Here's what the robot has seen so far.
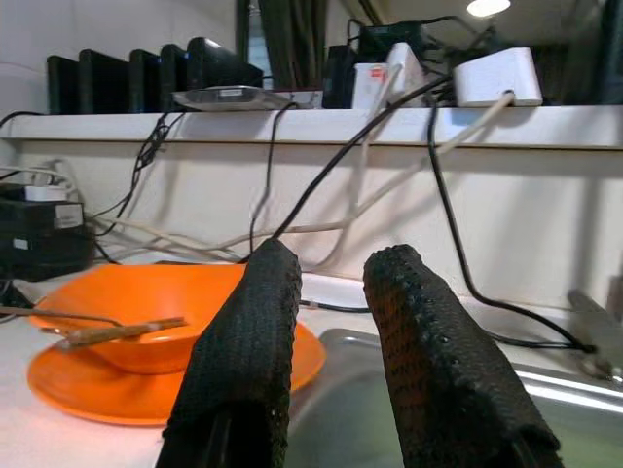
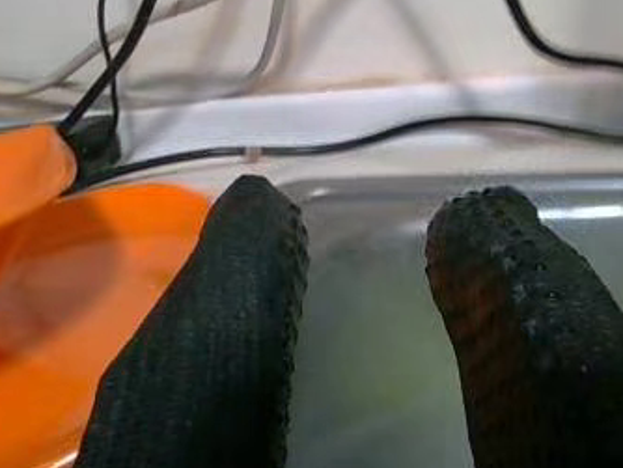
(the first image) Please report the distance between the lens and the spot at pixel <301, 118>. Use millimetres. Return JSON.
{"answer_mm": 454}
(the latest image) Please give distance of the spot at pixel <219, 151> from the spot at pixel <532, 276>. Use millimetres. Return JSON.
{"answer_mm": 398}
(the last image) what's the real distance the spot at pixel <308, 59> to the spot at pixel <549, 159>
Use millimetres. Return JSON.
{"answer_mm": 162}
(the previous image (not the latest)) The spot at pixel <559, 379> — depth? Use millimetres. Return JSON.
{"answer_mm": 339}
